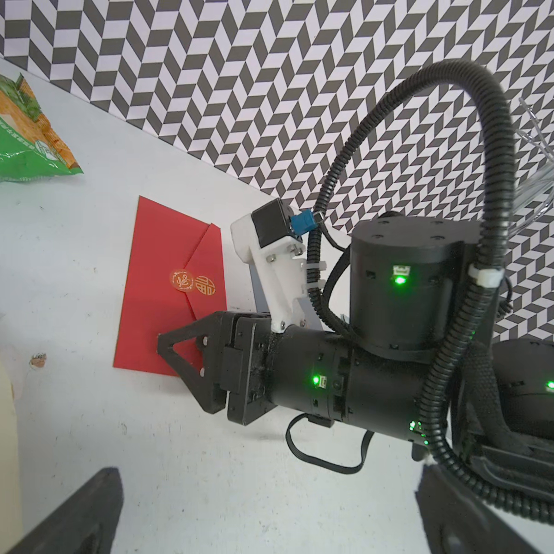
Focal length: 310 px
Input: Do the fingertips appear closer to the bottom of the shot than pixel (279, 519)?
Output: no
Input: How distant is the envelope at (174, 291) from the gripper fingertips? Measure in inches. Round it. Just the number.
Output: 11
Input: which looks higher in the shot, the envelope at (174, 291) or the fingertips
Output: the envelope at (174, 291)
